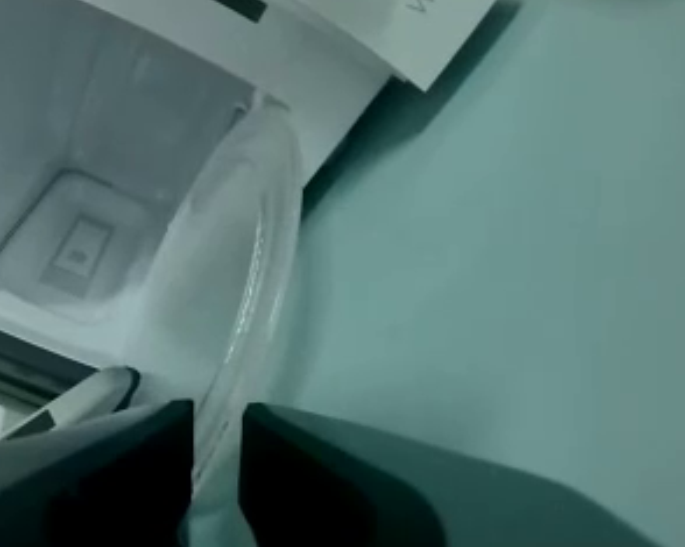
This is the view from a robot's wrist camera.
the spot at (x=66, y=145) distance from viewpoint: 0.339 m.
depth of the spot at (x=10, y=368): 0.208 m.
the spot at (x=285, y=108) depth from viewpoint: 0.162 m.
